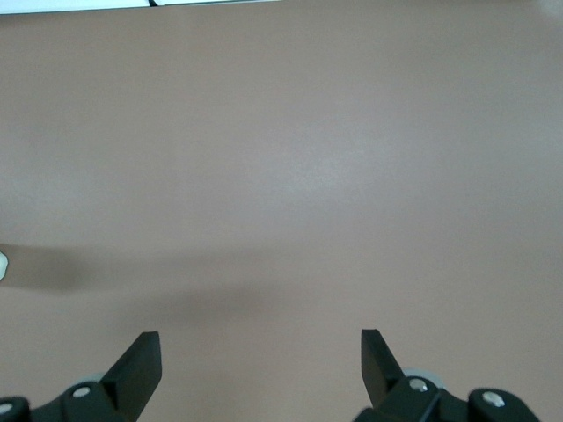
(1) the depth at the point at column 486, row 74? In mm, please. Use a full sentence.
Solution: In this image, the depth of the point at column 486, row 74 is roughly 610mm.
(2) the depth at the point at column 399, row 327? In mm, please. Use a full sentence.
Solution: In this image, the depth of the point at column 399, row 327 is roughly 622mm.
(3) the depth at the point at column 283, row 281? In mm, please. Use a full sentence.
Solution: In this image, the depth of the point at column 283, row 281 is roughly 613mm.
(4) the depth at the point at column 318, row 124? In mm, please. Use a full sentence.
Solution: In this image, the depth of the point at column 318, row 124 is roughly 604mm.
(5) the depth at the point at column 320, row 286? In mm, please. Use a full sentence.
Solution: In this image, the depth of the point at column 320, row 286 is roughly 615mm.
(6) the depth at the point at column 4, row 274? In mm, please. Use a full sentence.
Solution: In this image, the depth of the point at column 4, row 274 is roughly 596mm.
